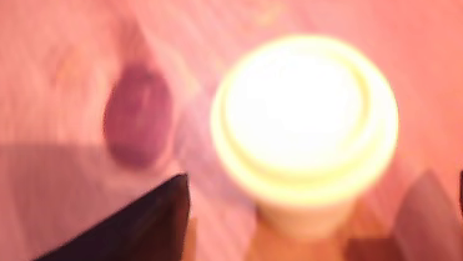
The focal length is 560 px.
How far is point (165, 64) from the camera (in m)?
0.17
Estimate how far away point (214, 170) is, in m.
0.15
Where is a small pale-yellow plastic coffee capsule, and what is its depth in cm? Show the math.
Location: (305, 111)
Edges: (231, 69), (372, 184)
Size in pixels = sqrt((372 - 231)^2 + (184 - 69)^2) = 182 px
Actual size: about 3.5 cm
Depth = focal length * actual size / size in pixels = 560 * 3.5 / 182 = 10.8 cm
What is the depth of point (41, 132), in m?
0.15
